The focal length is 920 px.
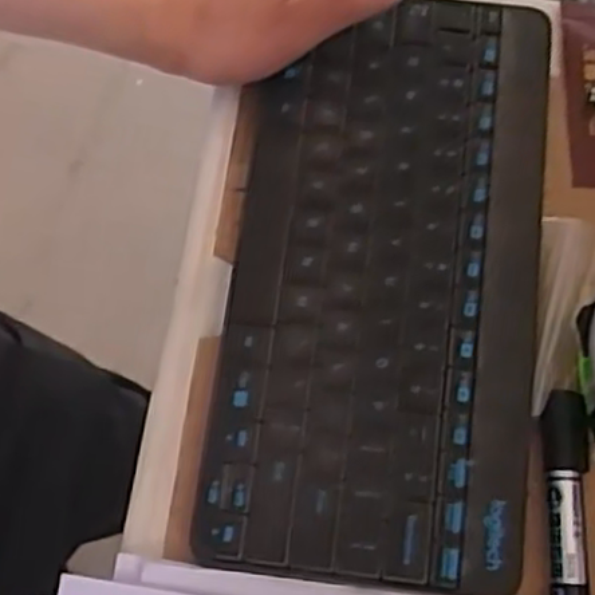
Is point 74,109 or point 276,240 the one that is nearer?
point 276,240

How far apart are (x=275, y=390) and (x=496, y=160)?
0.503 feet

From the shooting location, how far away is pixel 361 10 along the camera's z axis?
41.4cm

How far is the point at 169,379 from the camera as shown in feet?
1.391

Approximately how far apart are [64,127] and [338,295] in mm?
1104

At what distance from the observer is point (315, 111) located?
1.457 ft

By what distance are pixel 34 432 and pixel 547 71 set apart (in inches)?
15.66

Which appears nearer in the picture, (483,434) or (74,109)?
(483,434)

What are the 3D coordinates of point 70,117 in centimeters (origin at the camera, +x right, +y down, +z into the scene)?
(-34.5, -27.4, 141.8)

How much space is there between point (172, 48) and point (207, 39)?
17mm

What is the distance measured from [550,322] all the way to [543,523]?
9.1 cm

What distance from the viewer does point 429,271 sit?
16.43 inches

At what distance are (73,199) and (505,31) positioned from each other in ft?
3.538

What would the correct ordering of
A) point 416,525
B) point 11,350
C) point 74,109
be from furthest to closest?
point 74,109 > point 11,350 > point 416,525

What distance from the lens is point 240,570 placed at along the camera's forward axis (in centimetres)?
38.3

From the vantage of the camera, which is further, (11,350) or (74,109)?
(74,109)

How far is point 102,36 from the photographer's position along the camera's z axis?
0.424m

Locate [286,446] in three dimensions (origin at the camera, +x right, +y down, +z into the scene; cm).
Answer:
(-0.5, 6.4, 39.3)

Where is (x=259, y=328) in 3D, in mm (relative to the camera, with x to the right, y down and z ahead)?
(-17, 14, 410)

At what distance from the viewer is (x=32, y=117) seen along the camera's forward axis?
1.412m

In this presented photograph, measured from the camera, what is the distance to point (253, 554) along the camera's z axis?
1.244ft

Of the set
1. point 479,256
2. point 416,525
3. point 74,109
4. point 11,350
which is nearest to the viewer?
point 416,525

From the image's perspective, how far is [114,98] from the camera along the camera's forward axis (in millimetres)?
1414
